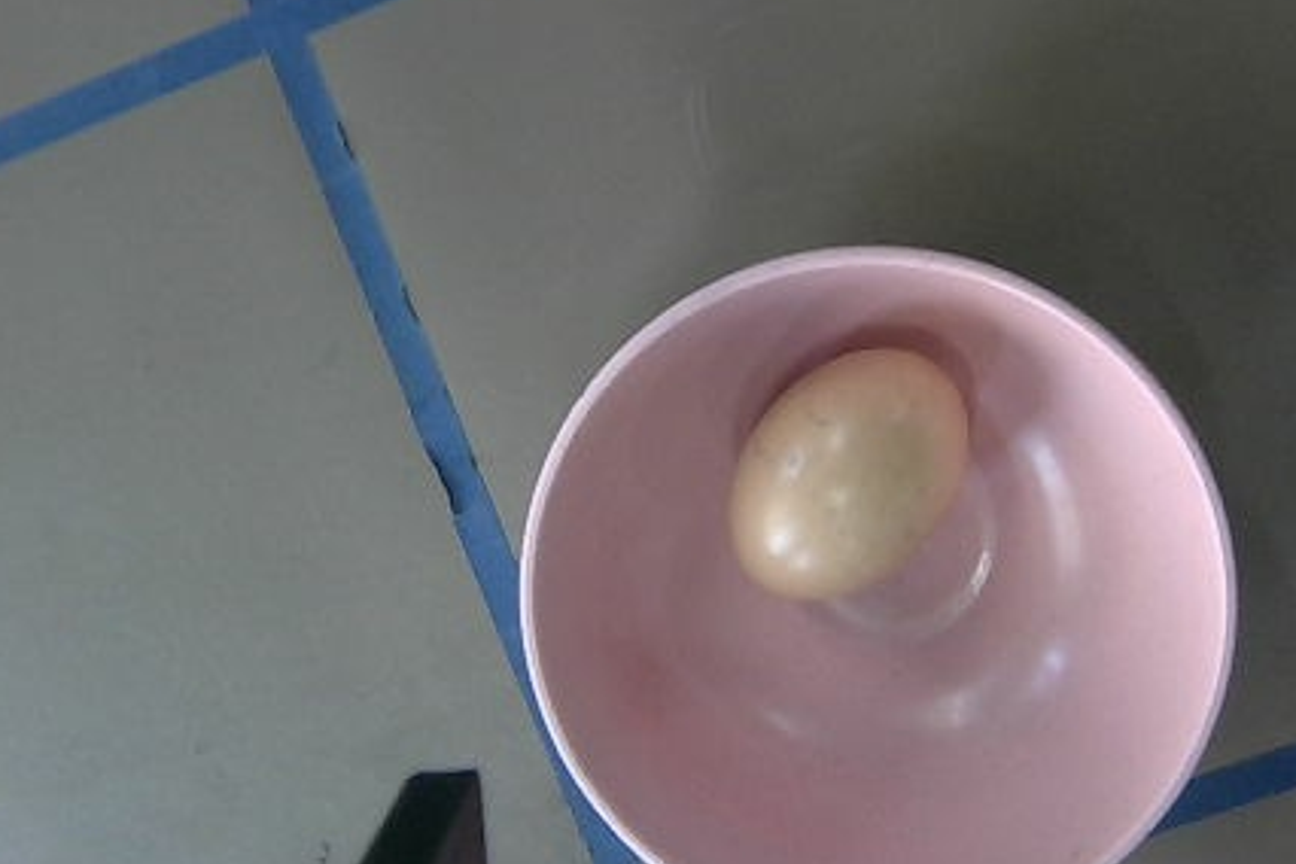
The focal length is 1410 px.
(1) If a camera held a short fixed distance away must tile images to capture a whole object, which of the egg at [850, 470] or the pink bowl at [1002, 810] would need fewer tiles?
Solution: the egg
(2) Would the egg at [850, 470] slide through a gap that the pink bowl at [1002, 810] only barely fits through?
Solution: yes
